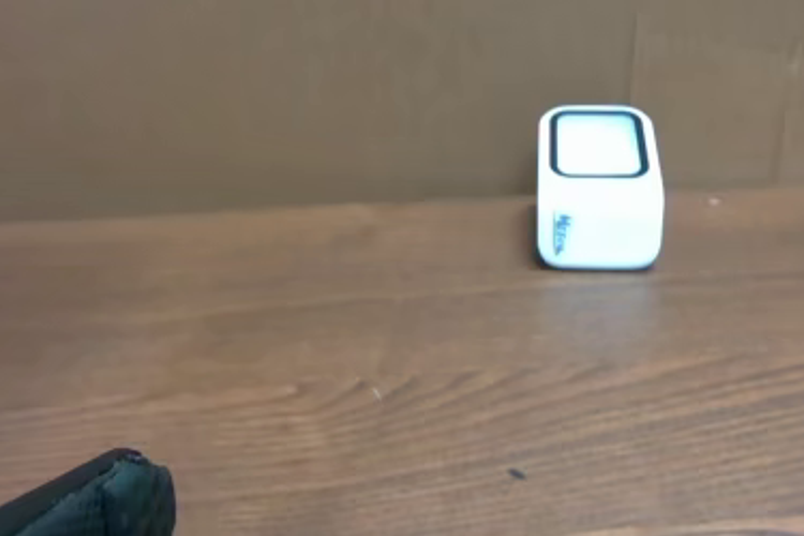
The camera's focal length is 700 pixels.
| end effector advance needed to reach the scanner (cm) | 39.3 |
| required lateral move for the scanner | right |
